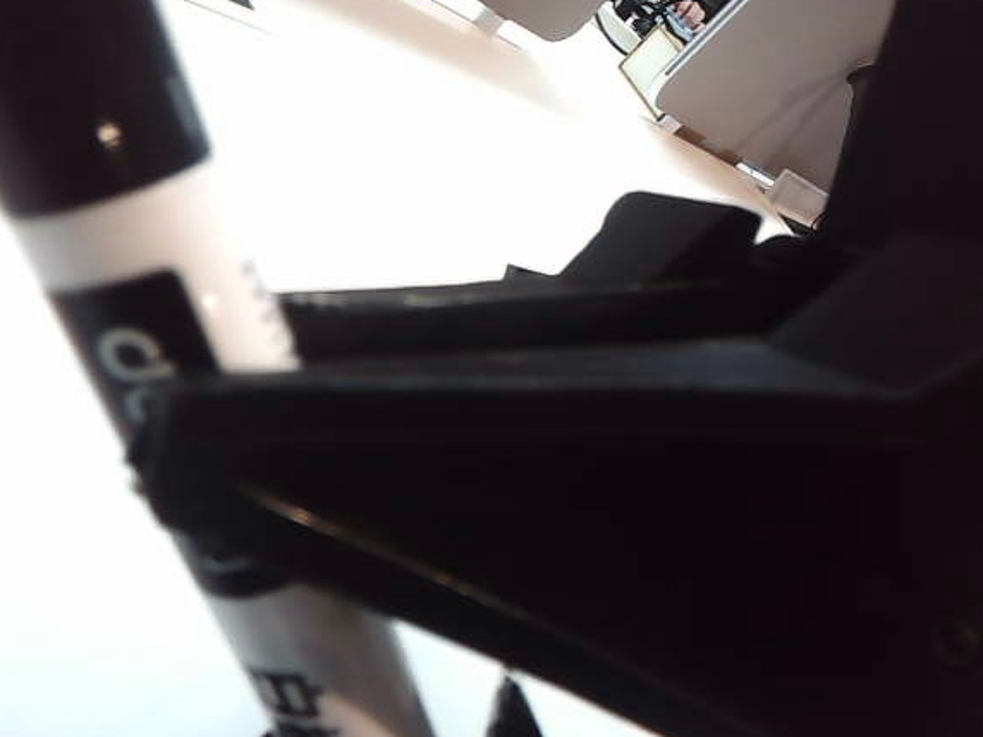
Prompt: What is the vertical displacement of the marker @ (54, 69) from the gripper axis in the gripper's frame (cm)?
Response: 7.3 cm up

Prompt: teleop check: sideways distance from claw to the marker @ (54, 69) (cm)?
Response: 1.5 cm to the left

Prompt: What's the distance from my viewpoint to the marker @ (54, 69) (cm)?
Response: 4.5 cm

